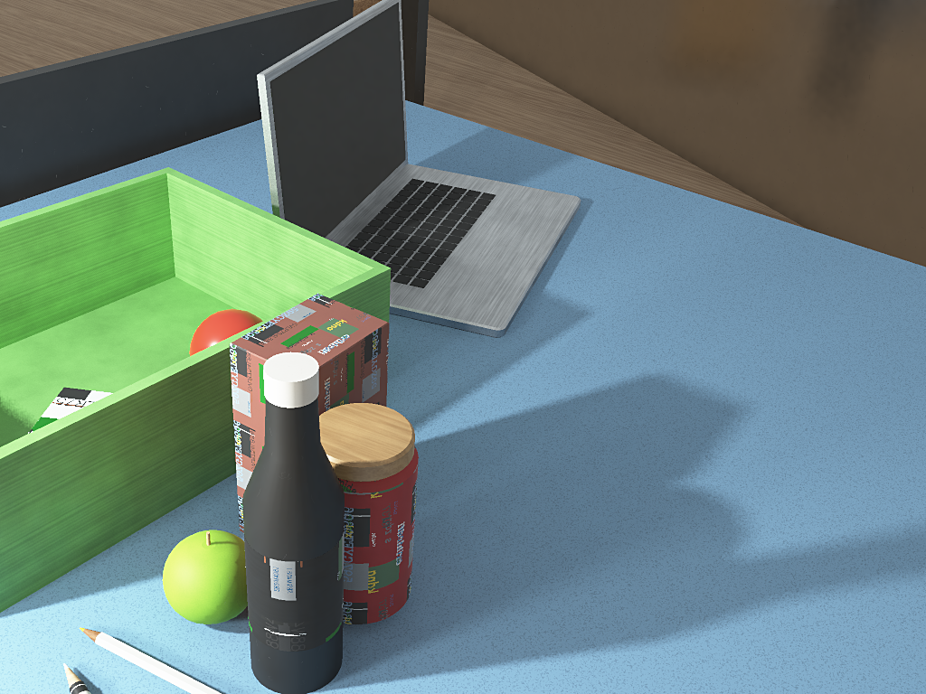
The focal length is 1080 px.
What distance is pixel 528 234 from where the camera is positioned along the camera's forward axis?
4.120 ft

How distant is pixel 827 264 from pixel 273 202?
650 mm

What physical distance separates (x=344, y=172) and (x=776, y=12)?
2269mm

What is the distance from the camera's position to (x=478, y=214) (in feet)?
4.234

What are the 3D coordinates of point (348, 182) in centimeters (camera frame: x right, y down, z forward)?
(-13.1, -18.8, 123.5)

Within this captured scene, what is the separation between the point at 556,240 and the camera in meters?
1.250

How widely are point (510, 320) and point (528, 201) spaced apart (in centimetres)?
29.2

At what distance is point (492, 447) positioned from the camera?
0.923 meters

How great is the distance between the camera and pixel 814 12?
2.972 m

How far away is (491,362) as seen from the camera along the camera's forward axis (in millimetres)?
1038

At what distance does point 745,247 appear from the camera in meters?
1.294

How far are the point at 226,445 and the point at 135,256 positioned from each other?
0.319m

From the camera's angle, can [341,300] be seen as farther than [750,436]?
No

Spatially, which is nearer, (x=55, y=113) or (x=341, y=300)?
(x=341, y=300)

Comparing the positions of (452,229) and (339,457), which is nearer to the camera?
(339,457)

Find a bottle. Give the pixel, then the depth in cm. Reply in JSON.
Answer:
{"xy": [294, 538], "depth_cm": 61.8}

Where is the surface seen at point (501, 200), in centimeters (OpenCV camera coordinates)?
(4.8, -18.2, 133.3)

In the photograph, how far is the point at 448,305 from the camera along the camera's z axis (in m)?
1.101

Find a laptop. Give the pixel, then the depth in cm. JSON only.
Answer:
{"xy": [392, 203], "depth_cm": 130.0}
